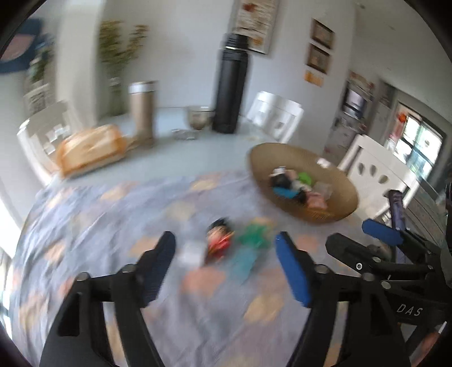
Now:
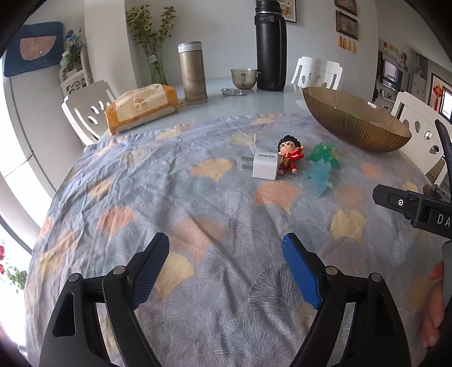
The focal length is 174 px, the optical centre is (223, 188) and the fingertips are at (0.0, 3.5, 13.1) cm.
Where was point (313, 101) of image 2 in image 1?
[256, 165]
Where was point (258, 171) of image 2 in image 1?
[185, 261]
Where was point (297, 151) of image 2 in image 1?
[223, 240]
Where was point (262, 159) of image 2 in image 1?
[190, 251]
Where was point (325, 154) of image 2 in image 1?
[255, 236]
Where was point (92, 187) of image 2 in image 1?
[48, 249]
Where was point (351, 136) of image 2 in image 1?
[291, 206]
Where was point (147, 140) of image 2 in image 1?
[93, 199]
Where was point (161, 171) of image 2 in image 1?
[105, 246]
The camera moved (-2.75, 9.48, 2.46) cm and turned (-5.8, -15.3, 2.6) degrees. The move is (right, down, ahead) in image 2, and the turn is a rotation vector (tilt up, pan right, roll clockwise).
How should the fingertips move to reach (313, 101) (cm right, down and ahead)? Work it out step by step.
Same point in image 1: (256, 165)
Lens distortion: too large to triangulate
Estimated depth ~ 24.6 cm
Right of the camera ~ 15.5 cm
Down from the camera ~ -15.2 cm
From the fingertips = (right, down, depth) - fingertips = (15.5, -15.2, 24.6) - (0.0, 3.5, 13.1) = (15.5, -18.7, 11.5) cm
Is that point where the fingertips would close? no
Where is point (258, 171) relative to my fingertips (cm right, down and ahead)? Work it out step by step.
Same point in image 1: (185, 261)
Lens distortion: too large to triangulate
Estimated depth ~ 20.0 cm
Right of the camera = (x - centre x) * depth / focal length = (258 - 223) * 20.0 / 174 = 4.0 cm
Down from the camera = (y - centre y) * depth / focal length = (171 - 188) * 20.0 / 174 = -2.0 cm
From the fingertips = (right, down, depth) - fingertips = (4.0, -2.0, 20.0) - (0.0, 3.5, 13.1) = (4.0, -5.5, 6.9) cm
Is that point where the fingertips would close? no
